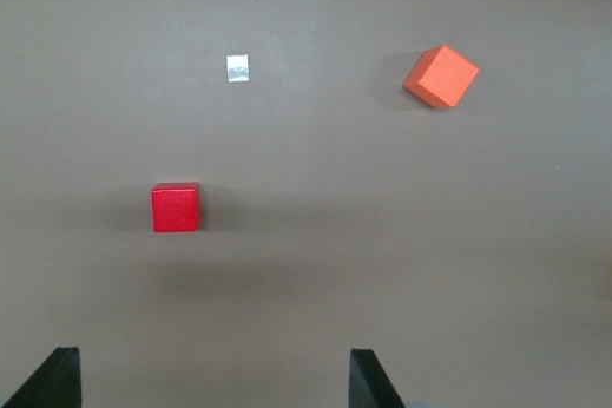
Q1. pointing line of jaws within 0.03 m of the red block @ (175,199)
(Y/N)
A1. N

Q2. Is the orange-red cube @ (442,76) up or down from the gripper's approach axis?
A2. You'd move up.

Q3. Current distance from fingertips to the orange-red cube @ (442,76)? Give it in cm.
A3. About 43.5 cm.

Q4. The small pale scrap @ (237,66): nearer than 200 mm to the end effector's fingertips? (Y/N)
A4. N

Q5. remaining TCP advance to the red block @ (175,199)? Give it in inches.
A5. Something like 13.5 in.

